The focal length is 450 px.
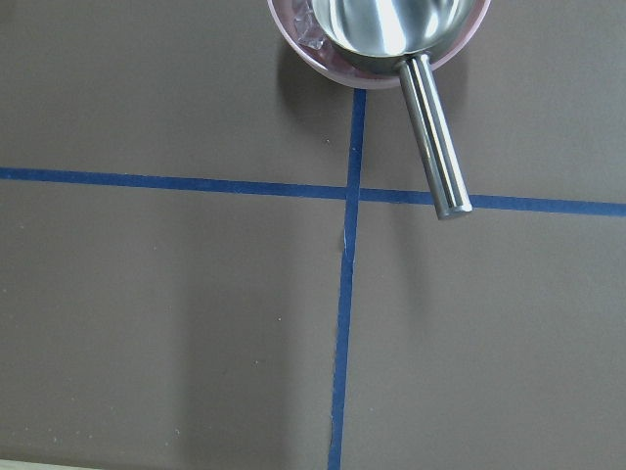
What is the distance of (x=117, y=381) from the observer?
36.9cm

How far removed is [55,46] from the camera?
1.237 ft

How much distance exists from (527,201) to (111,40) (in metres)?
0.361

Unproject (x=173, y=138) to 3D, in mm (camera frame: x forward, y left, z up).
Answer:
(369, 115, 78)

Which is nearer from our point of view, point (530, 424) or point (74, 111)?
point (530, 424)

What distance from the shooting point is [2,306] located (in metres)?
0.377

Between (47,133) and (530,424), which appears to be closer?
(530,424)

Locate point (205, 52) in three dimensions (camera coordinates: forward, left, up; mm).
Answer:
(369, 88, 148)

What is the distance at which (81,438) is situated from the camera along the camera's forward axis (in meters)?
0.371

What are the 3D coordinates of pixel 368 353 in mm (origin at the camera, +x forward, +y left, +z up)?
(357, -43, -95)

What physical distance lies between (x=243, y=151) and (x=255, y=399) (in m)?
0.200

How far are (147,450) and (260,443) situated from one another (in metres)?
0.094

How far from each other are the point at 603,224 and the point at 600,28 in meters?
0.152

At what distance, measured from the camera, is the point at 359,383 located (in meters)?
0.357

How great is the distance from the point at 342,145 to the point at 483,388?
219 millimetres

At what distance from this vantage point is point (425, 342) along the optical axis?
35.4 centimetres

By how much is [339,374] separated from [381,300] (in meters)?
0.068

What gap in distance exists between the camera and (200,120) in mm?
368

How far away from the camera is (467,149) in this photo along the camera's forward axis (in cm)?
35.5

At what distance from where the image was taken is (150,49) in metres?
0.372

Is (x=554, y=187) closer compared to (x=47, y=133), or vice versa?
(x=554, y=187)
